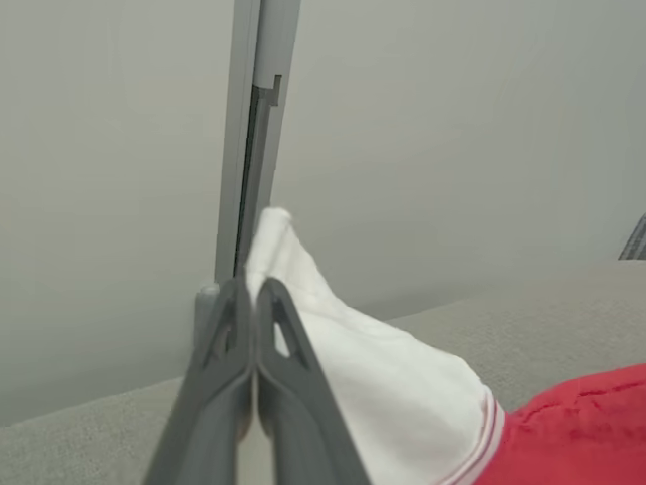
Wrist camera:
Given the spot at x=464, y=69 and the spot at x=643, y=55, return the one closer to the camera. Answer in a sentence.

The spot at x=464, y=69 is closest.

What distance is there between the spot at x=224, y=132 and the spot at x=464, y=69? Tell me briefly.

Straight line: 32.0 cm.

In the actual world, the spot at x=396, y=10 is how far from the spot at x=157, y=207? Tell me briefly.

About 33.9 cm apart.

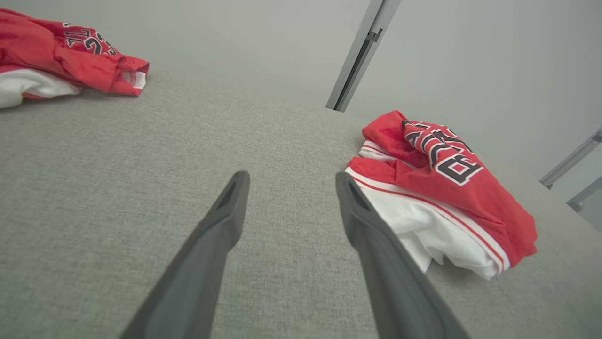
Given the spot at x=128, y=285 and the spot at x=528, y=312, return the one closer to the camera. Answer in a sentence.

The spot at x=128, y=285 is closest.

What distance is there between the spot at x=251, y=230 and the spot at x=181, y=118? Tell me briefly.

Straight line: 15.8 cm.

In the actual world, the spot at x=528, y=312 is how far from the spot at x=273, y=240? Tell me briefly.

About 25.0 cm apart.

